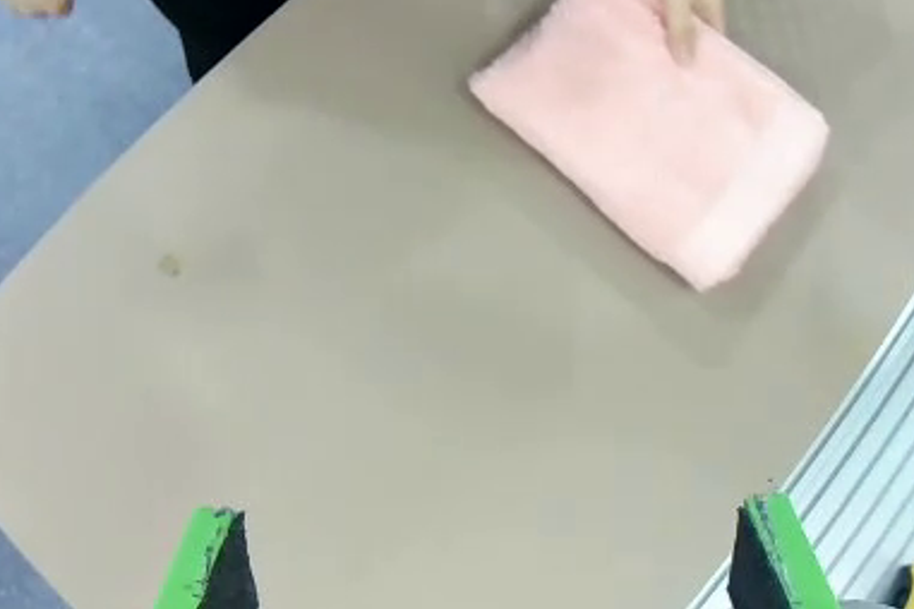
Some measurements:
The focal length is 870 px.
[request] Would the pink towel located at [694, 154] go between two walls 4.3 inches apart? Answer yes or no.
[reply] no
